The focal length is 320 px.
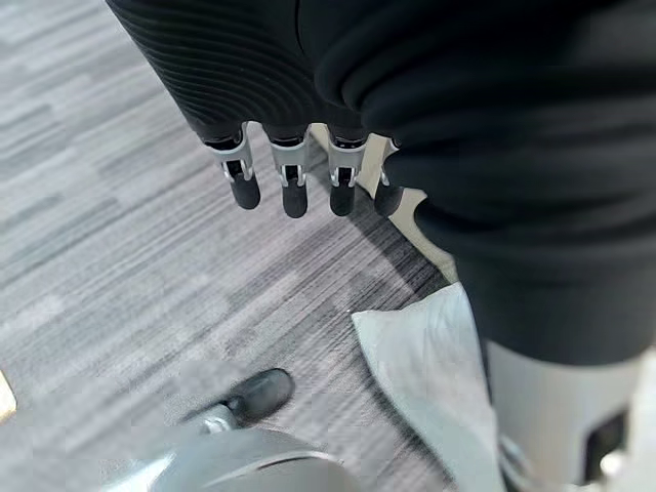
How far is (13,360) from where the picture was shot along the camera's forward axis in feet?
1.756

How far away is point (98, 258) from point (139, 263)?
75mm

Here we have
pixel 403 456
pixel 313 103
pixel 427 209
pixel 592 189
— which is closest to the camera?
pixel 592 189

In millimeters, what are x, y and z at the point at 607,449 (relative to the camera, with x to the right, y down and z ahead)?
(65, 44, 76)

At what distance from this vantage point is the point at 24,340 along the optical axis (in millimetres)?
546

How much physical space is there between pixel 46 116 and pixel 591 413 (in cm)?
97.9

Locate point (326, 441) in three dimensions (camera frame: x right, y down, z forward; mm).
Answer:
(-15, 301, 547)

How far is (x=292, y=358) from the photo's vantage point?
0.579 m

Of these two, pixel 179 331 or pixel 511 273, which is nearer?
pixel 511 273

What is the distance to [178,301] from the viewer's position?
58.6 centimetres

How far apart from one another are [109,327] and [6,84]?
62.7 cm

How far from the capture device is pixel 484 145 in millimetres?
52

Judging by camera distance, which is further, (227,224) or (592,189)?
(227,224)

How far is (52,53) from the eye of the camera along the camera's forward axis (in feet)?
2.421

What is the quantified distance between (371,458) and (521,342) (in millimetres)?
575

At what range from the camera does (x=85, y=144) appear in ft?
2.204

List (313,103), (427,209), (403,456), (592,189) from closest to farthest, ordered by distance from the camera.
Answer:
(592,189) < (427,209) < (313,103) < (403,456)

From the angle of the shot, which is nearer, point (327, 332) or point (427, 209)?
point (427, 209)

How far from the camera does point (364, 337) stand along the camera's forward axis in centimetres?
58.4

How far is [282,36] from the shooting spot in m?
0.070

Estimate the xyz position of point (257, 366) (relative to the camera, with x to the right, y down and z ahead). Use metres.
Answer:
(-0.137, 0.181, 0.568)

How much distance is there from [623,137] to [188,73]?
0.093 m

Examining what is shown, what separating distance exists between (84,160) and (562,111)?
0.844 metres
